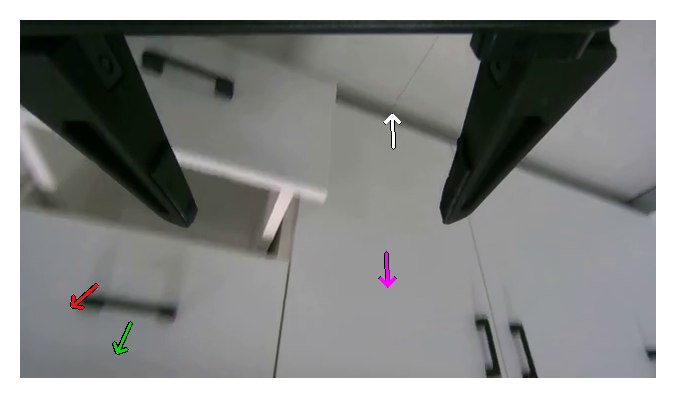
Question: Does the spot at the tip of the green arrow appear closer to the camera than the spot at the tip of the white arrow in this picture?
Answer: yes

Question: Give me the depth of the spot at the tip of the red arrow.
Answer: roughly 0.375 m

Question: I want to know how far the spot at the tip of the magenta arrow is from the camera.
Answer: roughly 0.536 m

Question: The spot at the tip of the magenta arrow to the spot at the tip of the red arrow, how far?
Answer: roughly 0.420 m

